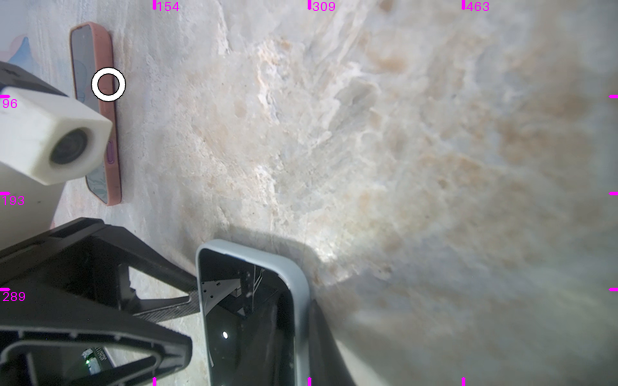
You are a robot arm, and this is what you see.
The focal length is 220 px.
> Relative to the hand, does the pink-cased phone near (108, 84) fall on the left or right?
The pink-cased phone near (108, 84)? left.
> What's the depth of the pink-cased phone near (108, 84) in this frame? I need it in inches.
I'd estimate 7.3 inches.
